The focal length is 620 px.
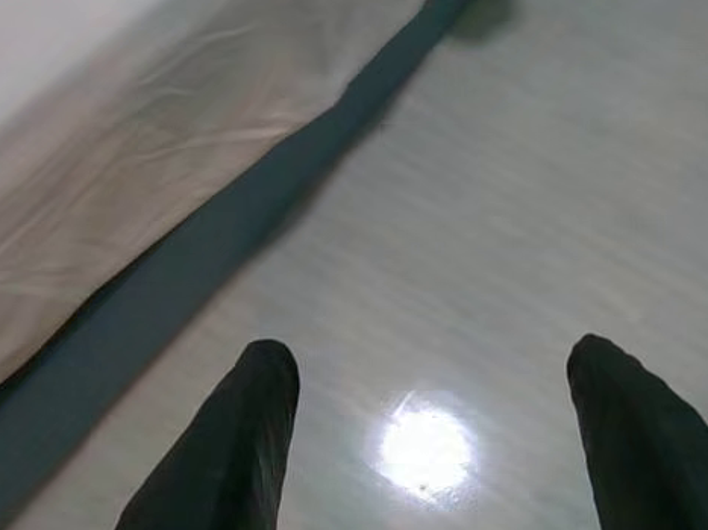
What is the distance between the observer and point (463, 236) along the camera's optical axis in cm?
82.9

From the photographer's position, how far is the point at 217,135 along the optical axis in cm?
60.6

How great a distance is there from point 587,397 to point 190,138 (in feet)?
1.770

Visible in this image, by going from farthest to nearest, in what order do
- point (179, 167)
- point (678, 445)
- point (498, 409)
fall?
point (498, 409) > point (179, 167) > point (678, 445)

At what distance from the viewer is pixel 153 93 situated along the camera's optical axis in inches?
20.68

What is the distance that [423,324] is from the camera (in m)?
0.783

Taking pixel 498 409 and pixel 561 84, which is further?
pixel 561 84

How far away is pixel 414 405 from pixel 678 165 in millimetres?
514

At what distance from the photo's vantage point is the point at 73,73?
1.545 ft

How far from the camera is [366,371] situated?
756 millimetres

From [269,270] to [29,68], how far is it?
0.405m

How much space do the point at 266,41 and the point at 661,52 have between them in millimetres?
659

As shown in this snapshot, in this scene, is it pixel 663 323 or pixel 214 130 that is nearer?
pixel 214 130

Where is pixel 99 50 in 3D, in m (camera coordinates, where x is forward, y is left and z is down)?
(0.480, 0.190, -0.160)

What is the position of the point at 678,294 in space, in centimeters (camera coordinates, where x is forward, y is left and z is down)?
(79.6, -42.9, 3.9)

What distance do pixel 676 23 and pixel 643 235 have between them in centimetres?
38.7

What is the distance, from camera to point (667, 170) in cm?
86.2

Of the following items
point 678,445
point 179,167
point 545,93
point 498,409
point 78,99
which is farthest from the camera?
point 545,93

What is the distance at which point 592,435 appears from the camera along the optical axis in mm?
90

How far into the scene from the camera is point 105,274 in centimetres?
56.7

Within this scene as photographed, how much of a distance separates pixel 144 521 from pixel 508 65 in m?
0.962

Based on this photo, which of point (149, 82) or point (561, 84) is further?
point (561, 84)

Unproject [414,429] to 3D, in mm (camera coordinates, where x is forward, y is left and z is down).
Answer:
(721, -71, 194)
